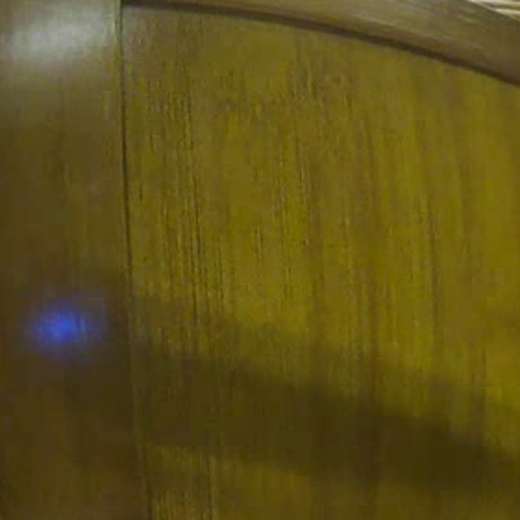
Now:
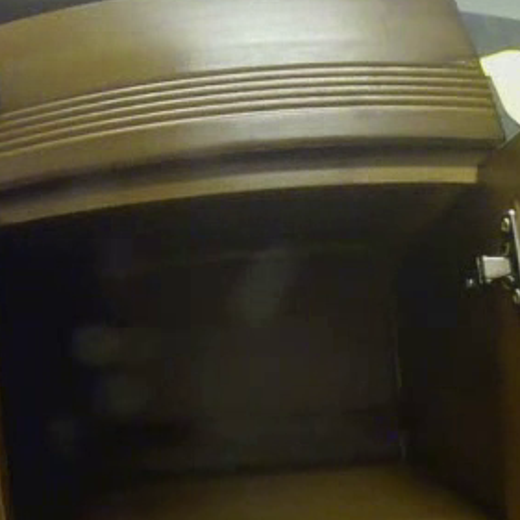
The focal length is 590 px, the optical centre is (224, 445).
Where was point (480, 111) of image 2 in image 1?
out of view
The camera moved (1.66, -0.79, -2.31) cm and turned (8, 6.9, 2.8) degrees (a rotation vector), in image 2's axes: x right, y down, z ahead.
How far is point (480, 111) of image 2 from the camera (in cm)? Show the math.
Same point in image 1: out of view, so can't triangulate
Estimated depth ≈ 24.8 cm
